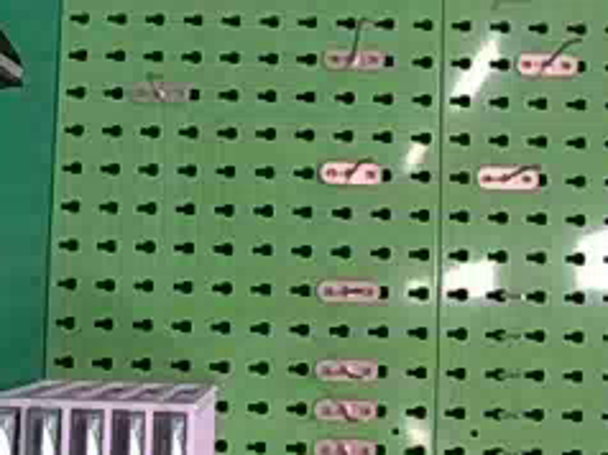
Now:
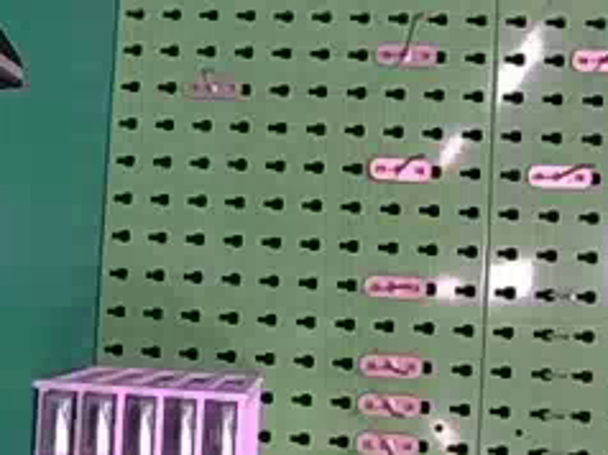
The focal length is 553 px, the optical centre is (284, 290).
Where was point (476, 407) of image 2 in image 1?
[432, 409]
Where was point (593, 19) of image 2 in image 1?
[536, 24]
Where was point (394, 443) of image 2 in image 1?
[351, 448]
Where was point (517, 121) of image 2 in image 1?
[465, 124]
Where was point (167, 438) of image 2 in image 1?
[115, 452]
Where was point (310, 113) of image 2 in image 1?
[259, 118]
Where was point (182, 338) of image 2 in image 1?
[134, 349]
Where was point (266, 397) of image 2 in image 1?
[222, 406]
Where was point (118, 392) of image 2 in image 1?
[63, 407]
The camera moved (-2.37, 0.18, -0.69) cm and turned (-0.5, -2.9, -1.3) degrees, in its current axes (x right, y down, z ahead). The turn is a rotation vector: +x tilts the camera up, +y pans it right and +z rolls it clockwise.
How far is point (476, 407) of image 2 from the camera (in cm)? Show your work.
Same point in image 1: (432, 409)
Lens distortion: small
Corrected for the turn = (432, 409) rotated by (0.5, 2.9, 1.3) degrees = (459, 409)
Parallax in x = 459 − 476 = -17 px
Pixels from centre = 459 − 284 = 175 px
Depth = (focal length × move right − pixels from centre × move ahead) ÷ parallax = (553 × (-2.37) − 175 × (-0.69)) ÷ (-17) = (-1310.61 − (-120.75)) ÷ (-17) = -1189.86 ÷ (-17) = 70.0 cm
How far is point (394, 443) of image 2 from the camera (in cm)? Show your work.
Same point in image 1: (351, 448)
Lens distortion: small
Corrected for the turn = (351, 448) rotated by (0.5, 2.9, 1.3) degrees = (376, 446)
Parallax in x = 376 − 394 = -18 px
Pixels from centre = 376 − 284 = 92 px
Depth = (focal length × move right − pixels from centre × move ahead) ÷ parallax = (553 × (-2.37) − 92 × (-0.69)) ÷ (-18) = (-1310.61 − (-63.48)) ÷ (-18) = -1247.13 ÷ (-18) = 69.3 cm
